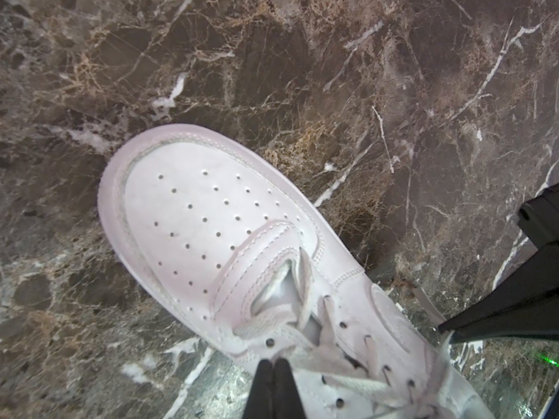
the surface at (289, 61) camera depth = 19.8 cm
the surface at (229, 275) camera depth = 12.3 cm
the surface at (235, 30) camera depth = 18.1 cm
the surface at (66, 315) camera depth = 14.3 cm
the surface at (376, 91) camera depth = 23.4 cm
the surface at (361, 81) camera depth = 22.7 cm
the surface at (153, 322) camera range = 16.2 cm
